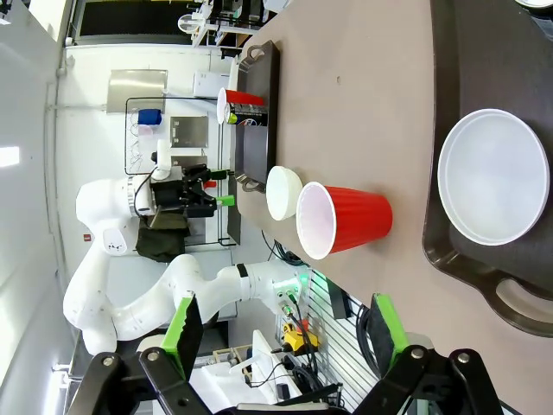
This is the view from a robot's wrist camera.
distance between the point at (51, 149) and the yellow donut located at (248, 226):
no yellow donut in view
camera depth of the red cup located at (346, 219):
1.2 feet
